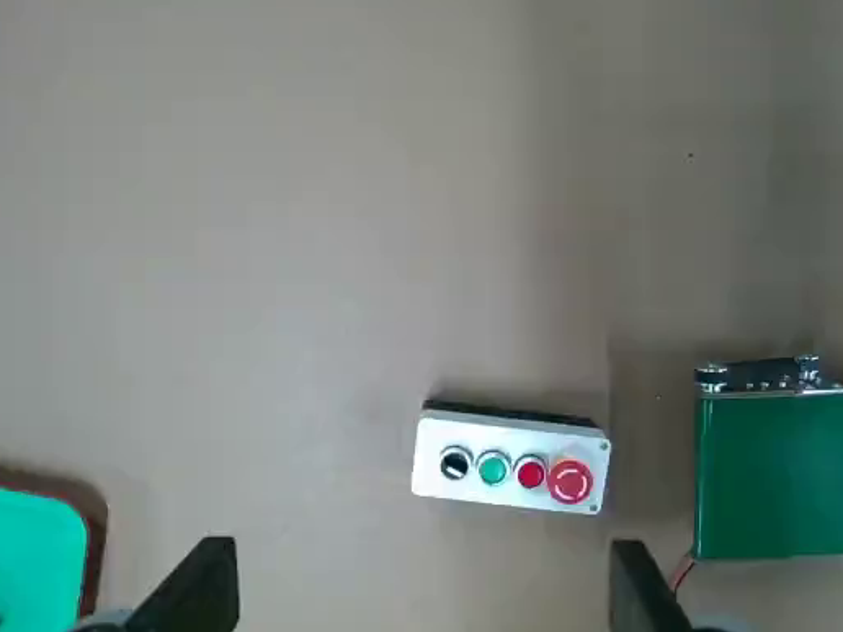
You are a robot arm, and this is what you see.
Operator: Find: distance between gripper tips and the red mushroom stop button near 569,480. Measure in inches. Answer in JSON.
Robot: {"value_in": 15.8}
Operator: how far r the fingers from the green button near 494,469
Measure in inches. Answer in JSON.
Robot: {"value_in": 15.7}
